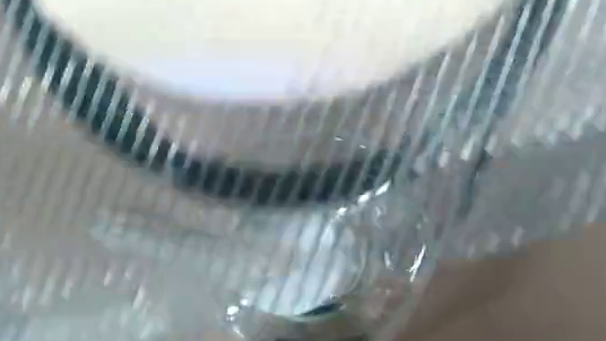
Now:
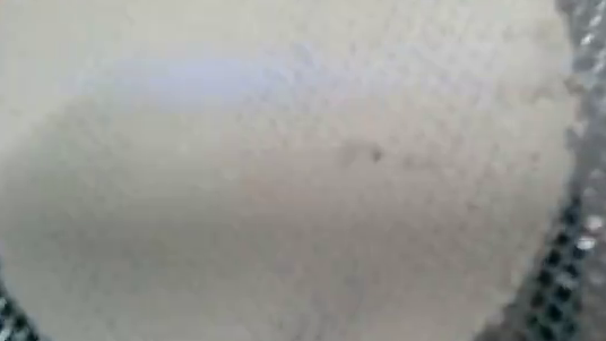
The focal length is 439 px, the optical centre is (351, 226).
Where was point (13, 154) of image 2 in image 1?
out of view
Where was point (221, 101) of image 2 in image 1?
out of view
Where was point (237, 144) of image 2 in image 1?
out of view
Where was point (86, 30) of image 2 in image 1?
out of view
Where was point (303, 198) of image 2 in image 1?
out of view
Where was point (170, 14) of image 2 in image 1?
out of view
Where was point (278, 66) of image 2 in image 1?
out of view
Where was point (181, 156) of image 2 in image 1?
out of view
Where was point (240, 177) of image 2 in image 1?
out of view
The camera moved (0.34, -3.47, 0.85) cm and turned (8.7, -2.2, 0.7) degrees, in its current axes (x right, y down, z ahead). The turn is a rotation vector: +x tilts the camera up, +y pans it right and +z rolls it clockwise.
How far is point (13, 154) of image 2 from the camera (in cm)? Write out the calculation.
Match in image 1: out of view, so can't triangulate
Depth: about 6.2 cm
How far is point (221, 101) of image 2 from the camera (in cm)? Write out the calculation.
Match in image 1: out of view, so can't triangulate
Depth: about 6.1 cm
